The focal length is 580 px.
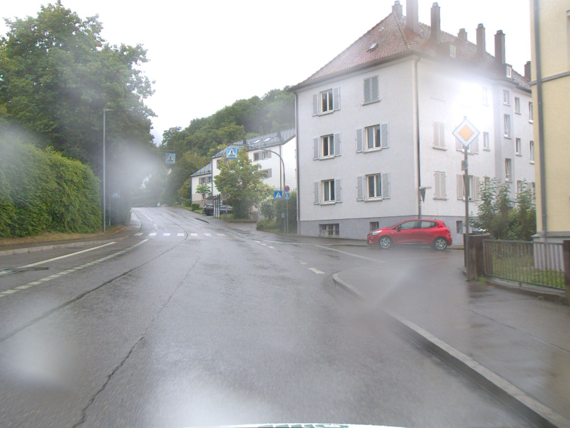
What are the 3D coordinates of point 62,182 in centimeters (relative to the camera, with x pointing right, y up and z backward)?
(-1149, 153, -2943)

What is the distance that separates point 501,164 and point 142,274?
1122 inches

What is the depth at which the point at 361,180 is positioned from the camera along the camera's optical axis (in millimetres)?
34439

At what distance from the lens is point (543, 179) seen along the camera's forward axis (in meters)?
14.1

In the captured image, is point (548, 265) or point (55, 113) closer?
point (548, 265)

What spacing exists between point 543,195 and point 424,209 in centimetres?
1799

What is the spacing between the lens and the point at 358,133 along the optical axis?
34.7 m

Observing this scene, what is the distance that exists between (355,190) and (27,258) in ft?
68.6

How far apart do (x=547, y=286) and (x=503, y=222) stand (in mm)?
8475

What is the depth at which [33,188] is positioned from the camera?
2543 centimetres

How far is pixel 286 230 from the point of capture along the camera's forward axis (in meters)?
40.0

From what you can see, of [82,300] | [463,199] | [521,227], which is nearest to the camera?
[82,300]

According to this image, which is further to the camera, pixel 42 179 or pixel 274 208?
pixel 274 208

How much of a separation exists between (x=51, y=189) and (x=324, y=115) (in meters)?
17.4

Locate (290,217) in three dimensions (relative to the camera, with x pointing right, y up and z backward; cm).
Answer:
(36, -24, -3944)

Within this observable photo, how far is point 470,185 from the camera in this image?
35.7m

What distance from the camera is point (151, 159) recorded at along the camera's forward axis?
43063 mm

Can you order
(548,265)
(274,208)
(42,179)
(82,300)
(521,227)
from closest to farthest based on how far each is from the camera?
(548,265)
(82,300)
(521,227)
(42,179)
(274,208)

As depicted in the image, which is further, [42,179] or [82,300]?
[42,179]

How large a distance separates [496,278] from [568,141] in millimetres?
4736

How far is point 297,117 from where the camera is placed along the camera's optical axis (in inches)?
1528

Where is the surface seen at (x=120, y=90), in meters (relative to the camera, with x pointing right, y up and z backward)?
(-11.21, 8.04, -38.91)

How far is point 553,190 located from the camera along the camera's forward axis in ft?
45.7
